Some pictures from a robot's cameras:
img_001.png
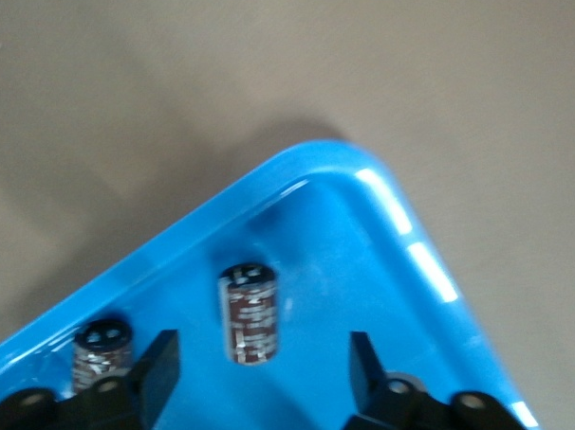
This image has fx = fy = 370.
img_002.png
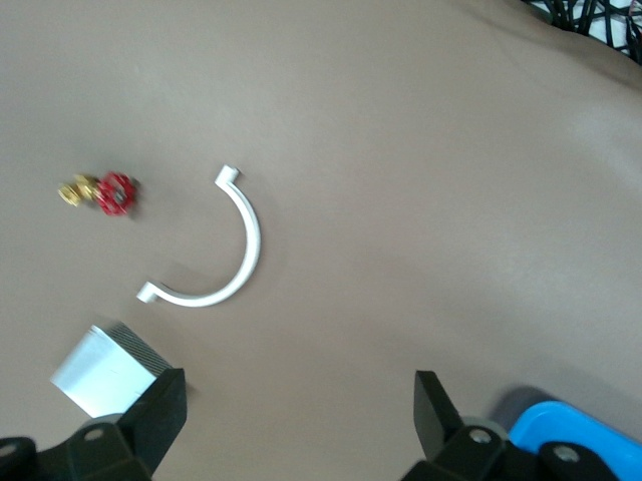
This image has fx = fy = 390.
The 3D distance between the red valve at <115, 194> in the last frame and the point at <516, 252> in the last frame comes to 18.7 inches.
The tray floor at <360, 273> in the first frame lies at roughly 8.1 inches from the camera.
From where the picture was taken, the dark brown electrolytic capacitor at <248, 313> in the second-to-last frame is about 7.3 inches away.
